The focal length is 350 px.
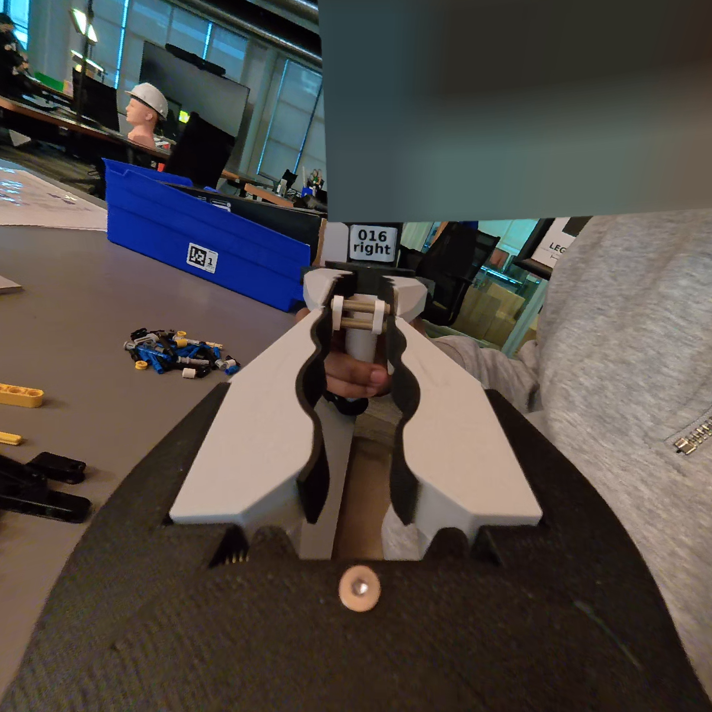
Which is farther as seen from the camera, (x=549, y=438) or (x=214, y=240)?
(x=214, y=240)

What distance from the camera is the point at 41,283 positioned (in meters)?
0.325

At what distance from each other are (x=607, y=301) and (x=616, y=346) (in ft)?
0.136

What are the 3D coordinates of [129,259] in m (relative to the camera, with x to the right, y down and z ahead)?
(-0.293, -0.127, 0.458)

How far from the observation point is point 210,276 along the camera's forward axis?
0.495 metres

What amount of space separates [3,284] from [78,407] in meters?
0.170

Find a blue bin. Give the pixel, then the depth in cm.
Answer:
[220, 241], 47.0 cm

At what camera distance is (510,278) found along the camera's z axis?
4.470 m

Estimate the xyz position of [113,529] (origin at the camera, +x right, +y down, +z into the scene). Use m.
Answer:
(-0.042, 0.030, 0.063)

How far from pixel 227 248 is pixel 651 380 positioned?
18.47 inches

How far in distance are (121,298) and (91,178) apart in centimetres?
433.7

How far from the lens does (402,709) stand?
0.133 feet

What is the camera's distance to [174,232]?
472mm

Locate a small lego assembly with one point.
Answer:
[358, 315]

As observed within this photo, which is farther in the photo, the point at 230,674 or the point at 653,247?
the point at 653,247

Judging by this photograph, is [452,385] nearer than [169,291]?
Yes

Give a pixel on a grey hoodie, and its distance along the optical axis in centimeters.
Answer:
(669,385), 16.3 centimeters

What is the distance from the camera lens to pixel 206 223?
46.1cm

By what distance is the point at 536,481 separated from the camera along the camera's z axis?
6.9 centimetres

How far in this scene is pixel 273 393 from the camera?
92 mm
